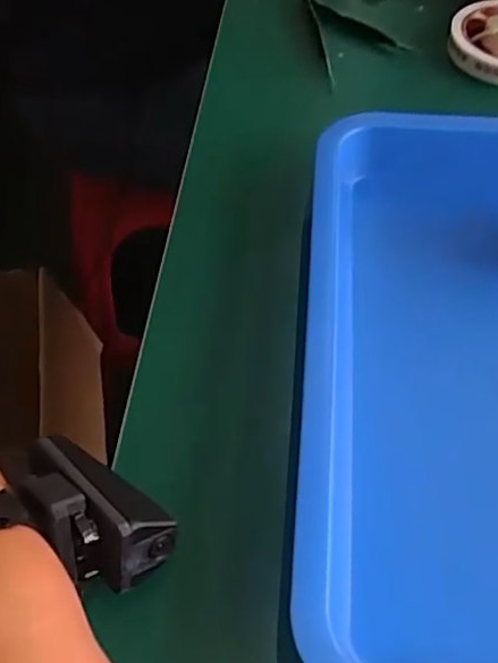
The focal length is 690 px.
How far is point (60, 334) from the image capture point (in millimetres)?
868

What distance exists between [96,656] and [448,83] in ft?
1.539

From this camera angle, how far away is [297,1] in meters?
0.571

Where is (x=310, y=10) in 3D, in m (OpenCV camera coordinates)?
(0.047, -0.247, 0.551)

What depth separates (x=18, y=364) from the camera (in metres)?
0.787

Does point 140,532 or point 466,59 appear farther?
point 466,59

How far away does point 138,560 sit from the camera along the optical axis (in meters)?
0.253

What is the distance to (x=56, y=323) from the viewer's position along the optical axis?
2.823ft

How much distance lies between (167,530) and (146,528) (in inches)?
0.42

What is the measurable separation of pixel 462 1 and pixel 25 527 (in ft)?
1.626

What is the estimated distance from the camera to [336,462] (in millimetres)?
288

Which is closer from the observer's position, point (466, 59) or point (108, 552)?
point (108, 552)

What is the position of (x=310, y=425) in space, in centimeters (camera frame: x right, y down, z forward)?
(2.5, 3.9, 28.3)

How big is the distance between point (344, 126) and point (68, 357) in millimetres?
577

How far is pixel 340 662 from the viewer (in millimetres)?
227

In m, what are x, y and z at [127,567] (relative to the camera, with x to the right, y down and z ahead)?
(-0.045, 0.088, 0.250)

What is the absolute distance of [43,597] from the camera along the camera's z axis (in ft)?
0.707

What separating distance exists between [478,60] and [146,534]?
15.75 inches

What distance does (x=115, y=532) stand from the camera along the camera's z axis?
243 mm

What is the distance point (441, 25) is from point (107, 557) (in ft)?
1.508
